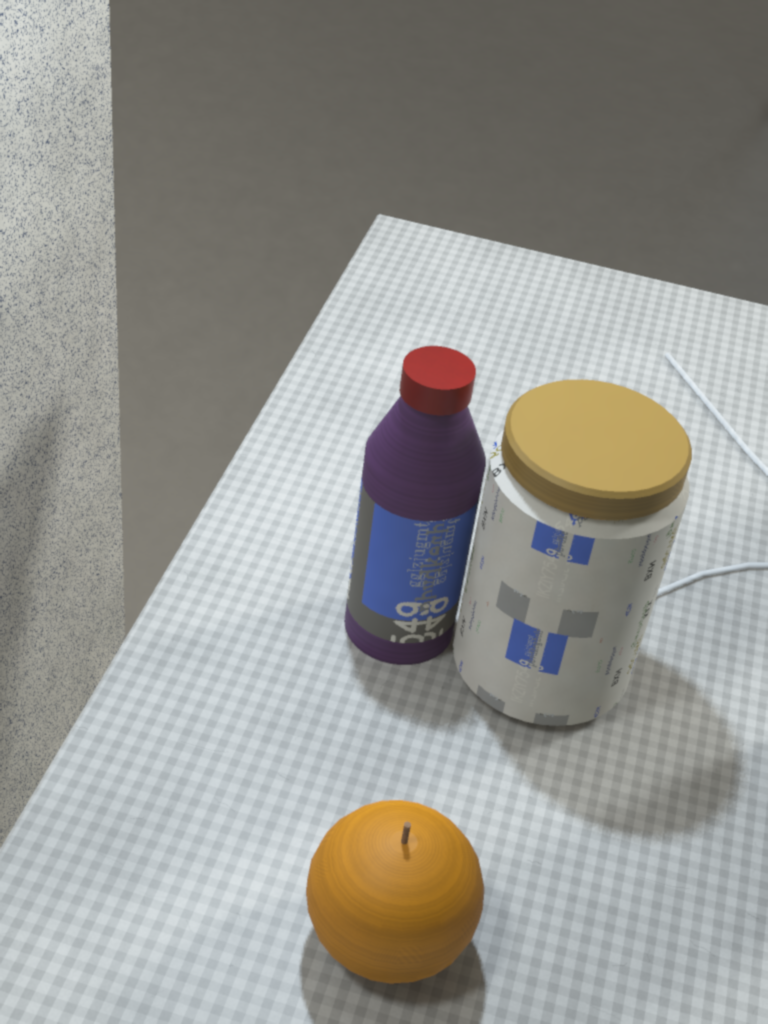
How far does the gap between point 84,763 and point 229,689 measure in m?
0.073

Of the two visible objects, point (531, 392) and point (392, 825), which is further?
point (531, 392)

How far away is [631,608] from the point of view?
1.934 feet

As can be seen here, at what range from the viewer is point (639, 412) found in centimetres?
58.5

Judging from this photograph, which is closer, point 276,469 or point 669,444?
point 669,444

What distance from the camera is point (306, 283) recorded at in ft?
8.105

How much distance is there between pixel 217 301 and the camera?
2.400 meters

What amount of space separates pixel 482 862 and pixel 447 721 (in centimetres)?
7.4

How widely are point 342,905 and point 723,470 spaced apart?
0.387 metres

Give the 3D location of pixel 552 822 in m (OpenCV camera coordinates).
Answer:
(0.071, 0.130, 0.597)

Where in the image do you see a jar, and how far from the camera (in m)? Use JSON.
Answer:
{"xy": [570, 549], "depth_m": 0.560}

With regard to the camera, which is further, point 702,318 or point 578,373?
point 702,318

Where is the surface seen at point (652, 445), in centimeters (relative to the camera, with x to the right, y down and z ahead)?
(10.7, -2.7, 57.0)

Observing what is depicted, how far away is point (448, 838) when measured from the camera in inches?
20.31

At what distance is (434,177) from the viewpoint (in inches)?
110.39

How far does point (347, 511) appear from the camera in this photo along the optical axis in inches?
28.76

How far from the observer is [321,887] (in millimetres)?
510

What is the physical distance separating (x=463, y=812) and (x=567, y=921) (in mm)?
63
